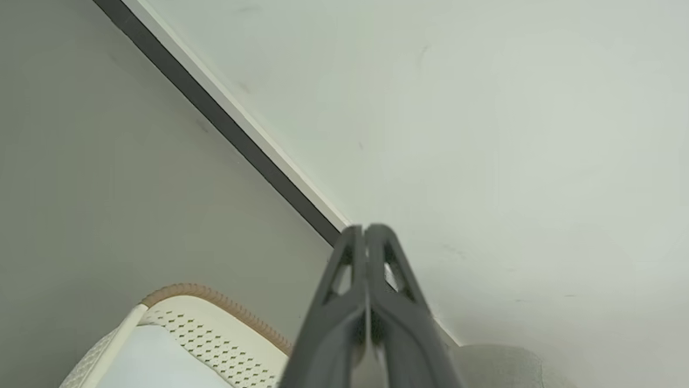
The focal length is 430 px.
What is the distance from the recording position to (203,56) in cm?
69.2

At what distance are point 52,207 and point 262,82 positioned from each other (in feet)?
1.151

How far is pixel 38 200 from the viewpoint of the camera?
48.5cm

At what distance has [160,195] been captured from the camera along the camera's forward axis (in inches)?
24.29

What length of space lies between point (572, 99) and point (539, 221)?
0.763 feet

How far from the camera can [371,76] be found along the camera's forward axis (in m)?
0.660

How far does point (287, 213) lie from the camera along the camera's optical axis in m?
0.819

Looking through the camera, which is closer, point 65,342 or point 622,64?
point 65,342

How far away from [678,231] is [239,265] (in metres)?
0.746

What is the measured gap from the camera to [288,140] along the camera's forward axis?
757 mm

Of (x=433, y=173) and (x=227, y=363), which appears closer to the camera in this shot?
(x=227, y=363)

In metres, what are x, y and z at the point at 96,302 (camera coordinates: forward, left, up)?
(0.486, 0.282, -0.124)

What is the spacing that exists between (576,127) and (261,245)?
0.540 metres

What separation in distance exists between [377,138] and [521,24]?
273 mm

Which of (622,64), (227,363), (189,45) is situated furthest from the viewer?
(189,45)

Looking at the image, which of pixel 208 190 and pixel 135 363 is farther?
pixel 208 190

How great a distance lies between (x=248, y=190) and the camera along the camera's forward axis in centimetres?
76.4

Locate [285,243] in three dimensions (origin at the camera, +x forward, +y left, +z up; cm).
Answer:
(78.1, 10.7, -9.0)

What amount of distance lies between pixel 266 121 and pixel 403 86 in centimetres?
24.4

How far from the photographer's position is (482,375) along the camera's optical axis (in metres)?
0.629

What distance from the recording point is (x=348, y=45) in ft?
2.097

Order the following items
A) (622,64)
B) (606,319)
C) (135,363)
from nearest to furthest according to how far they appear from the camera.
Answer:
(135,363), (622,64), (606,319)

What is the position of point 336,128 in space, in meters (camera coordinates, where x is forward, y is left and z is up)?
(0.724, 0.012, 0.111)
